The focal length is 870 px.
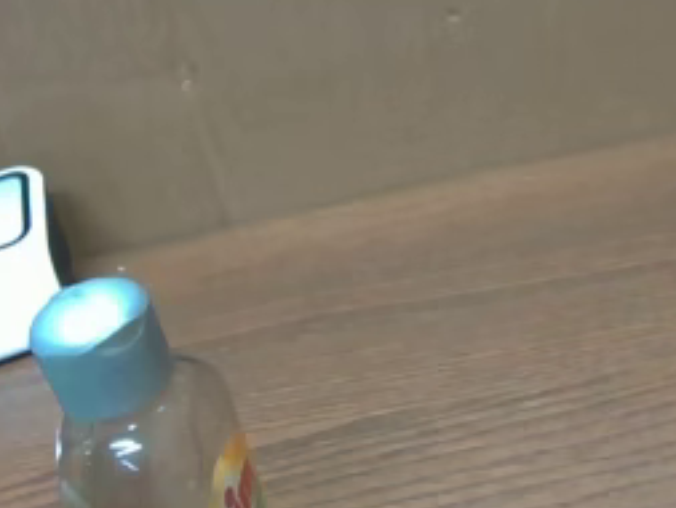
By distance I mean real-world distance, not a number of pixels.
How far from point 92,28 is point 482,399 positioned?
14.93 inches

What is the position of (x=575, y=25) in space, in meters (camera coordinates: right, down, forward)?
(0.159, -0.153, 0.571)

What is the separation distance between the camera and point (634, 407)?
37.1 centimetres

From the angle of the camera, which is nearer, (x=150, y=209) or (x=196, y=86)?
(x=196, y=86)

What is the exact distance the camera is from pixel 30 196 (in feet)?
1.914

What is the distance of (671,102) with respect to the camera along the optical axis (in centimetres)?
59.1

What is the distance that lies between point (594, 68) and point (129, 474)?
46.5cm

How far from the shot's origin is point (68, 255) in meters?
0.657

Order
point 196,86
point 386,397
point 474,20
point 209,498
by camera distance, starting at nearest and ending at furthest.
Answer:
1. point 209,498
2. point 386,397
3. point 474,20
4. point 196,86

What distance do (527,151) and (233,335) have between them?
25.3 cm

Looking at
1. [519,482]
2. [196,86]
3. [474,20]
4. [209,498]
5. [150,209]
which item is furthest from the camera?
[150,209]

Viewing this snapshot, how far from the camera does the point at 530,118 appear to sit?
0.605 metres

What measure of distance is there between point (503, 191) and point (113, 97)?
0.934 ft

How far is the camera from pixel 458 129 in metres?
0.612

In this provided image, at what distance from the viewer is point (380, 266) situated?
21.35 inches

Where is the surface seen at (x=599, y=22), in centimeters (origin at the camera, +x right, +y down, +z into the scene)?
(17.4, -15.4, 56.8)

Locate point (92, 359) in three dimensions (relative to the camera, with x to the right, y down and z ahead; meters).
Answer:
(-0.059, 0.025, 0.211)

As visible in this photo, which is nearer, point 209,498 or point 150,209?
point 209,498

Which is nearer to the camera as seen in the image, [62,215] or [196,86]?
[196,86]

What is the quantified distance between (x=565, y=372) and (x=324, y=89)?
0.288 metres

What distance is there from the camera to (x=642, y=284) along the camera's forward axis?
45.0 centimetres

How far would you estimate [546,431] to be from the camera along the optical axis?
14.64 inches

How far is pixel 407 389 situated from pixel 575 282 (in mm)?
116
